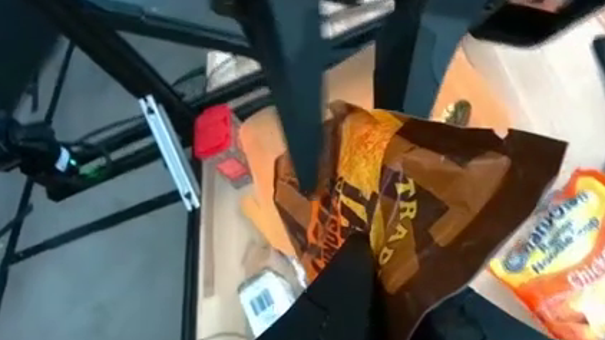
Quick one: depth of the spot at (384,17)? 62.6 cm
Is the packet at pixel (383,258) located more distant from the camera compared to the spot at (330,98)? Nope
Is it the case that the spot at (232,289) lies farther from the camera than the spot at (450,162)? Yep
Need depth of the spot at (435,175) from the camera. 8.3 cm
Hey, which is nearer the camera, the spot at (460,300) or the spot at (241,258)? The spot at (460,300)
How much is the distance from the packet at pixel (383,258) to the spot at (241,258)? 46.9 cm
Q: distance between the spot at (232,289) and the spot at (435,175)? 47.4 cm
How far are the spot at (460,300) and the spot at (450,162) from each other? 2.4 cm
